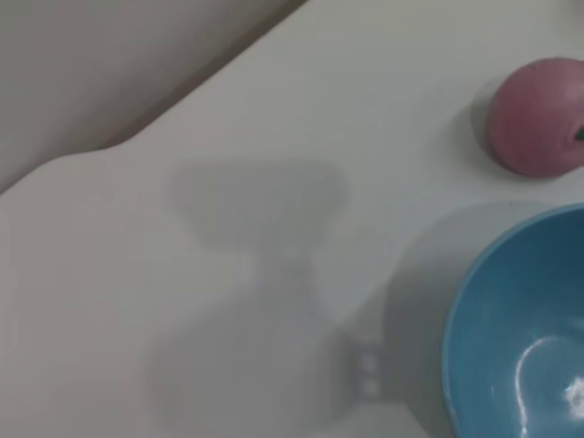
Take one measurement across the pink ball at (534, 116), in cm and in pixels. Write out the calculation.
Actual size ≈ 6.3 cm
Opposite edges: (534, 61), (534, 177)
Apparent size = 177 - 61 = 116 px
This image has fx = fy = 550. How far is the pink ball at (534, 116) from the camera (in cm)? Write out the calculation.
Depth = focal length * actual size / apparent size = 550 * 6.3 / 116 = 29.9 cm
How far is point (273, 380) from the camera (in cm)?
30.3
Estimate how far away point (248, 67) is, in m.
0.36
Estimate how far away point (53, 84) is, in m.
0.32
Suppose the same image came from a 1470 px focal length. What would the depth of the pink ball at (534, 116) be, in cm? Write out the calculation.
Depth = focal length * actual size / apparent size = 1470 * 6.3 / 116 = 79.8 cm
